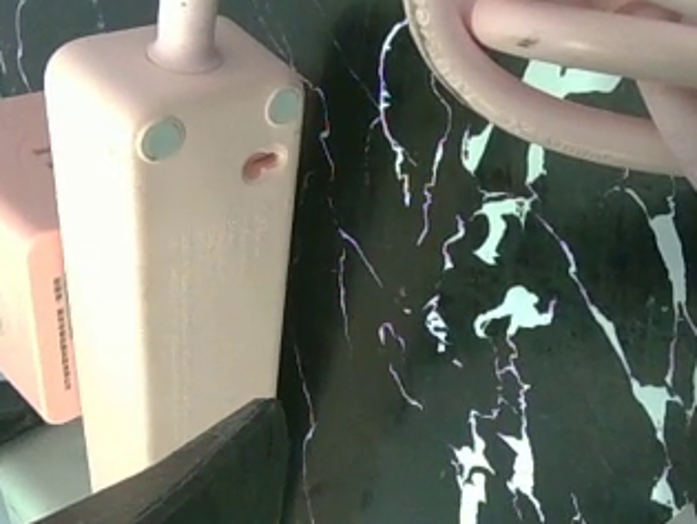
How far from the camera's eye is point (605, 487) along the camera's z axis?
177mm

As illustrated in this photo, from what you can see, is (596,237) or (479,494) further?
(479,494)

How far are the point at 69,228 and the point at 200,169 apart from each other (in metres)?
0.03

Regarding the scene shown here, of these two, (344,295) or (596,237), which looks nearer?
(596,237)

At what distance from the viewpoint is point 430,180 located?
189mm

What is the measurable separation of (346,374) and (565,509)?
0.07 metres

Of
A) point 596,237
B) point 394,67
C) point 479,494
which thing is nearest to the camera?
point 596,237

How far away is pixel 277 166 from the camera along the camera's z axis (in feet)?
0.62

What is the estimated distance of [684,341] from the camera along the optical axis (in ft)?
0.50

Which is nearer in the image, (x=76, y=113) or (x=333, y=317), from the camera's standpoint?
(x=76, y=113)

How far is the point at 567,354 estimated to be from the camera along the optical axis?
0.572 feet

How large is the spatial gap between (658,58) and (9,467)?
0.826 feet

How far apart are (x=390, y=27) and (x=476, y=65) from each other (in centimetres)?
7.7

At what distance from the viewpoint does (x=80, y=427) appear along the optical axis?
0.946ft

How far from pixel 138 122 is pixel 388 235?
0.209ft

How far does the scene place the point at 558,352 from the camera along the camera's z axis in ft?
0.58

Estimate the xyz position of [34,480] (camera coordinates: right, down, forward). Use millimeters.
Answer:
(-95, 68, 282)

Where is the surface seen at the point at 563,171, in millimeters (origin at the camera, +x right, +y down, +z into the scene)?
(41, -17, 162)

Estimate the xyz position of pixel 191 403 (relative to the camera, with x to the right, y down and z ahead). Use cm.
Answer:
(-3.7, 3.4, 21.5)

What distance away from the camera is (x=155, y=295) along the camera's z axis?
189 millimetres

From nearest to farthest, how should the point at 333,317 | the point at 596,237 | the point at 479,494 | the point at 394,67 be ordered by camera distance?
1. the point at 596,237
2. the point at 394,67
3. the point at 479,494
4. the point at 333,317

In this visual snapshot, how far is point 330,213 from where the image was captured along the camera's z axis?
0.22m

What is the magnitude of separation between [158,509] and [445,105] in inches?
4.23
